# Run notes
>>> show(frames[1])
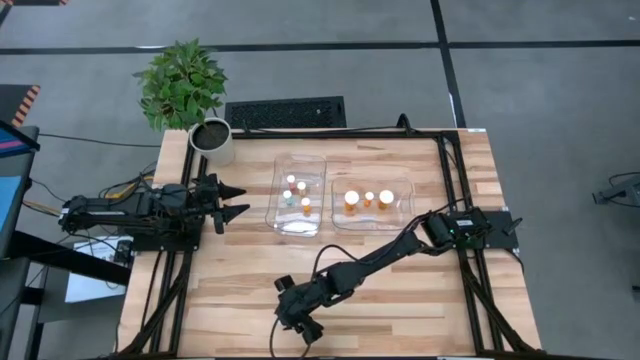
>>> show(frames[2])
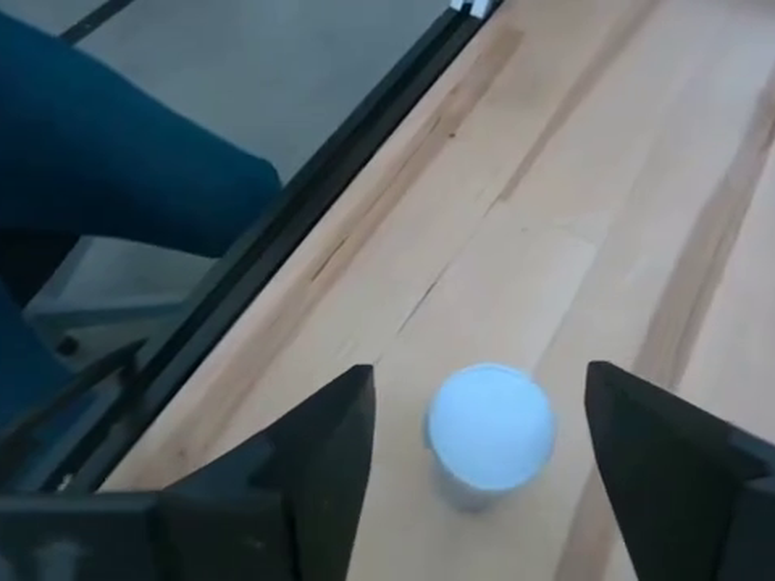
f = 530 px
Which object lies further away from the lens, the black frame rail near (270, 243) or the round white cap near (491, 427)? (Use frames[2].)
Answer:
black frame rail
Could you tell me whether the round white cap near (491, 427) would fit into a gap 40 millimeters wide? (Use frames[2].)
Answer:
Yes.
